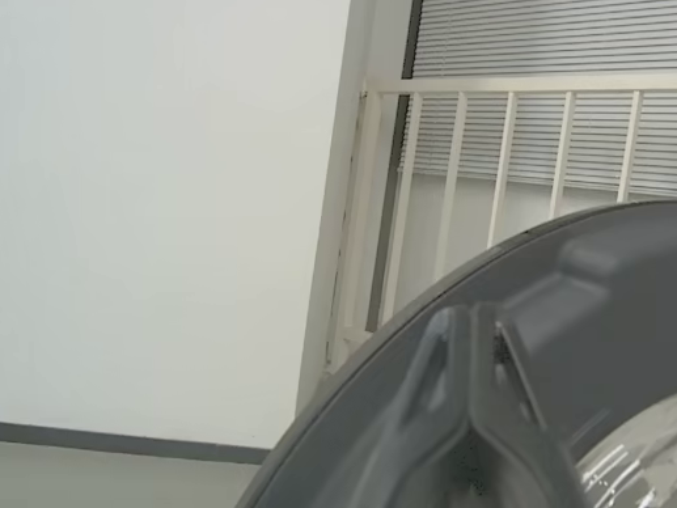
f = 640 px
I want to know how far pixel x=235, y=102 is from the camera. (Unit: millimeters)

The depth is 1345 mm.

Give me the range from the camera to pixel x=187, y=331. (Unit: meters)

Estimated at 1.400 m.

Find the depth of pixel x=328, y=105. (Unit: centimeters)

Estimated at 136.3 cm.

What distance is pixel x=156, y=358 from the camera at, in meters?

The camera is 1.400 m from pixel x=156, y=358.

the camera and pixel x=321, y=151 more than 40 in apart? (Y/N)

Y

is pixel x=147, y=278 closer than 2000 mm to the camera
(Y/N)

Y

